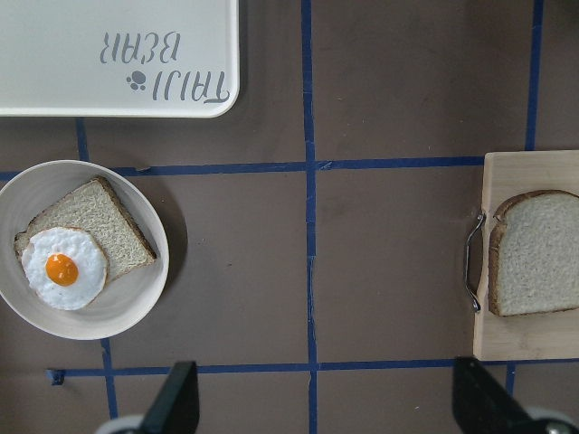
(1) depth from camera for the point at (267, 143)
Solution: approx. 17.7 inches
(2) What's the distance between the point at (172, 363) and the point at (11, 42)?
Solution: approx. 15.4 inches
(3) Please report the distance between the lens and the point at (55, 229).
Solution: approx. 17.6 inches
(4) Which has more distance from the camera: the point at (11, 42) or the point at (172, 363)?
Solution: the point at (172, 363)
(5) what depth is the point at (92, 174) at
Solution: approx. 17.3 inches
